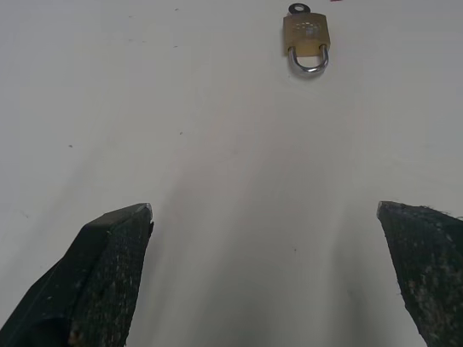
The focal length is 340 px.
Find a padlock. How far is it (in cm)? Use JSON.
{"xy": [306, 36], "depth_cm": 17.9}
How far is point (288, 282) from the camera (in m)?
0.129
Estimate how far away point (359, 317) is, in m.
0.121
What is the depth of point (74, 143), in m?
0.164
